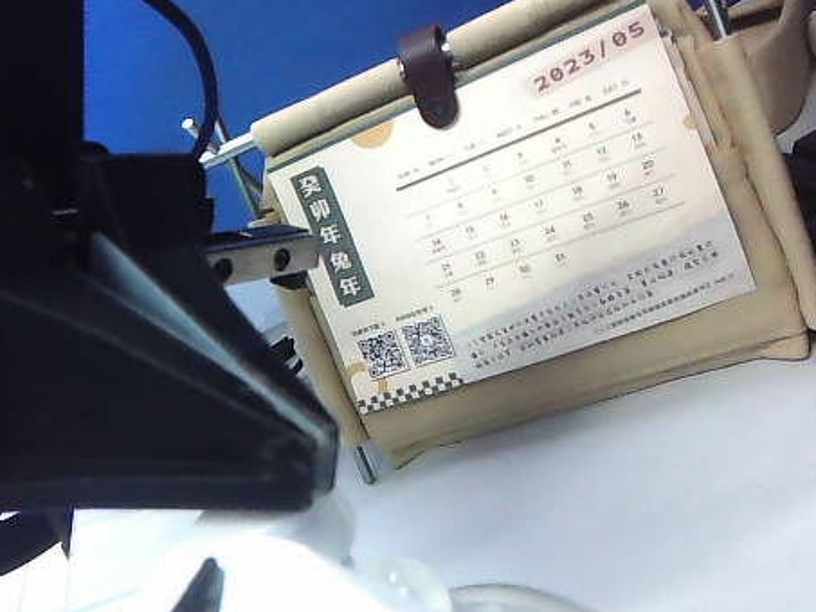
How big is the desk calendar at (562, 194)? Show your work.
True span ≈ 16.1 cm
Opposite edges: (312, 286), (705, 143)
Span in pixels = √((705 − 312)² + (286 − 143)²) = 418 px
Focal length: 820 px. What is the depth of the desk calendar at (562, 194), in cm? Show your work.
Distance = focal length × true span / span in pixels = 820 × 16.1 / 418 = 31.6 cm
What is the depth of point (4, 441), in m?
0.14
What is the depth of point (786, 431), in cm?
27.9
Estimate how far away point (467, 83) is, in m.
0.32
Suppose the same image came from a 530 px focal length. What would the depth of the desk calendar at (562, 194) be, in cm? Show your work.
Distance = focal length × true span / span in pixels = 530 × 16.1 / 418 = 20.4 cm
